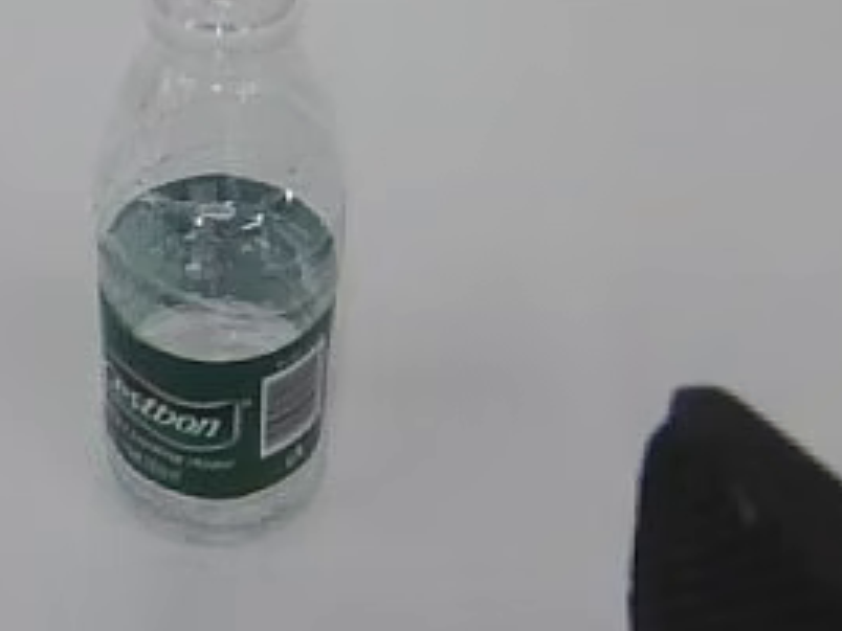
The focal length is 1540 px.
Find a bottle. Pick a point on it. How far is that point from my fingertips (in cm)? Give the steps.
Where the fingertips would meet: at (227, 445), depth ≈ 12.1 cm
Bottle: at (218, 180), depth ≈ 32.6 cm
Ahead = object depth - fingertip depth = 32.6 - 12.1 = 20.5 cm
Right of the fingertips ≈ -0.4 cm
Down from the fingertips ≈ -1.3 cm
Total distance = sqrt(ahead^2 + right^2 + down^2) = sqrt(20.5^2 + (-0.4)^2 + (-1.3)^2) = 20.5 cm
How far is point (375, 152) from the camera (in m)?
0.520
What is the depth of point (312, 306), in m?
0.351
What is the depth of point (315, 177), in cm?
33.7
